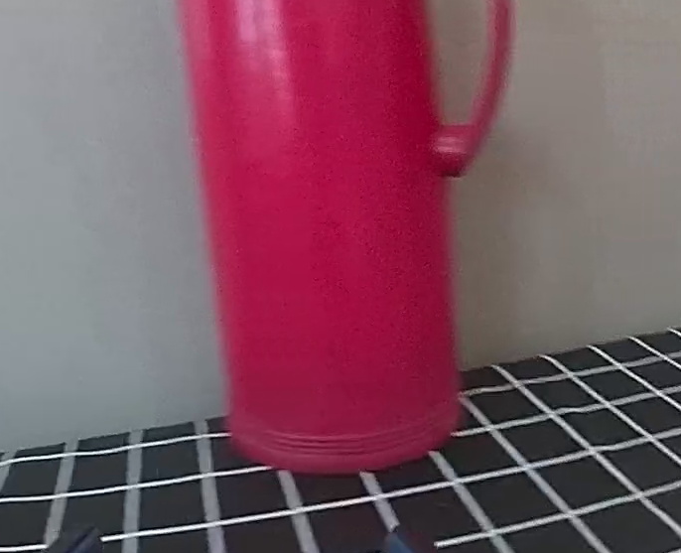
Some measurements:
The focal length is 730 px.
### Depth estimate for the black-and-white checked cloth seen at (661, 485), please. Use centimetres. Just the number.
31.7

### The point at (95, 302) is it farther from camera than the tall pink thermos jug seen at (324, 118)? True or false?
True.

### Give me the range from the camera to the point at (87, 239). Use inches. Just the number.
16.6

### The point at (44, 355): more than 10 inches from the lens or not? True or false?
True.

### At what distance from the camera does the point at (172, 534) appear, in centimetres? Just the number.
31.0

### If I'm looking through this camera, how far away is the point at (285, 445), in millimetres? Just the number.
362

